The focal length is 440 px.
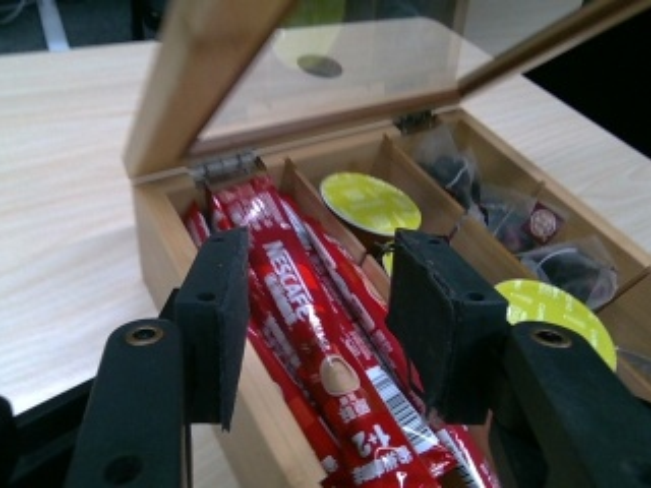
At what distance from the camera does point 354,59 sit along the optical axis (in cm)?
20.9

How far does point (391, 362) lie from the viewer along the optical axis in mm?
176

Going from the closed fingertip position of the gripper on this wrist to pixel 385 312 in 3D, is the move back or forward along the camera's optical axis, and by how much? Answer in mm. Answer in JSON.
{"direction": "forward", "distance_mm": 71}

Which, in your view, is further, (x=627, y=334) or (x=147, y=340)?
(x=627, y=334)

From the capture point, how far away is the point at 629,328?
25.6 centimetres

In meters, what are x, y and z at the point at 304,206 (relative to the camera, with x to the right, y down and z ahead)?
(-0.011, -0.019, 0.227)

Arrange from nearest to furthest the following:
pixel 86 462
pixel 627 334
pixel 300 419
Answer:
1. pixel 86 462
2. pixel 300 419
3. pixel 627 334

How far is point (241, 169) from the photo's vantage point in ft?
0.722

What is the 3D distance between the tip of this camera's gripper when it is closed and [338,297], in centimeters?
8.0

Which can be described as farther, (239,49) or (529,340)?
(239,49)

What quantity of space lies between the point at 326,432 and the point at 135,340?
0.348ft

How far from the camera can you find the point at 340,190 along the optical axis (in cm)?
22.6

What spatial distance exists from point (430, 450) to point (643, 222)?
352 millimetres

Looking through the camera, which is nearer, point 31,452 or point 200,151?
point 31,452

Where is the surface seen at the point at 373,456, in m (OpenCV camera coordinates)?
(0.015, 0.066, 0.140)

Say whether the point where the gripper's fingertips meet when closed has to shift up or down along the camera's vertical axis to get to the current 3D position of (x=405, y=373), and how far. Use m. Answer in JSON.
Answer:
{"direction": "down", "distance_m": 0.043}

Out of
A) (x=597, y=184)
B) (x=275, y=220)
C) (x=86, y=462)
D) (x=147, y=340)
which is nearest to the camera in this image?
(x=86, y=462)

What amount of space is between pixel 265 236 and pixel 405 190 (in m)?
0.108

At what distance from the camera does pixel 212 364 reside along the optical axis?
75 mm

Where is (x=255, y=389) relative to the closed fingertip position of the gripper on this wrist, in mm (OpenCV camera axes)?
(-23, 42, 35)

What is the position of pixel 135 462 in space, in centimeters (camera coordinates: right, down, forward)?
(-2.1, 2.5, 4.8)

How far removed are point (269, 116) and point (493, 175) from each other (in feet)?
0.528

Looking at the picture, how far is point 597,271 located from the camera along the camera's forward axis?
0.767 feet

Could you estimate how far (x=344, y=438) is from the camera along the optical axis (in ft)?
0.476

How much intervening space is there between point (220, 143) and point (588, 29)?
18.7 centimetres

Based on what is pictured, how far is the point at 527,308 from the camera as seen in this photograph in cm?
19.6

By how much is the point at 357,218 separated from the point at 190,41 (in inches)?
4.62
